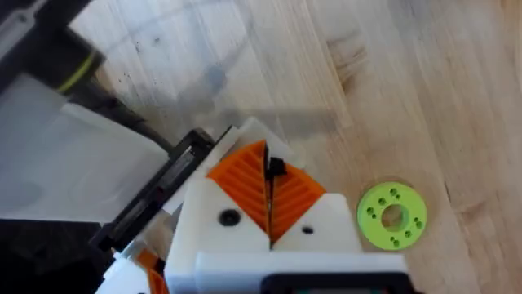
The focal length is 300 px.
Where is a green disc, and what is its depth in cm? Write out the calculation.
Pixel: (392, 197)
Edges: (367, 191), (416, 240)
Span in the image = √((416 - 367)² + (240 - 191)²) = 69 px
Real span ≈ 9.2 cm
Distance from the camera = focal length × real span / span in the image = 300 × 9.2 / 69 = 40.0 cm
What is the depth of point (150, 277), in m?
0.21
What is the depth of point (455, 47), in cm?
39.2
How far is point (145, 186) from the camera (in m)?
0.19
